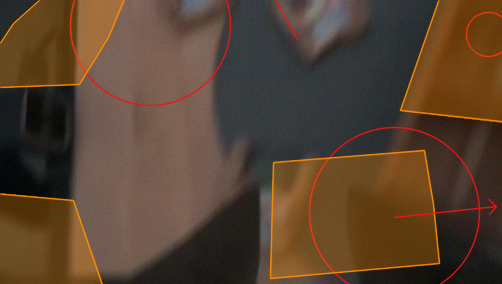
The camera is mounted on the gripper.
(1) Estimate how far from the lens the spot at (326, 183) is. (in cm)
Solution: That's 26.4 centimeters.
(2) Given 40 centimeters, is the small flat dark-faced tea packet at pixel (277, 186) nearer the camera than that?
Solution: yes
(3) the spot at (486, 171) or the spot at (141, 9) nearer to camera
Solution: That would be the spot at (486, 171).
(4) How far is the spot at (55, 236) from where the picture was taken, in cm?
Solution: I'd estimate 30.3 centimeters.
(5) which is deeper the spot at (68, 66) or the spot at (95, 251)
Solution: the spot at (68, 66)
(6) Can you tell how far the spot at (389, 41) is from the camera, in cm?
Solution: The depth is 27.9 centimeters.
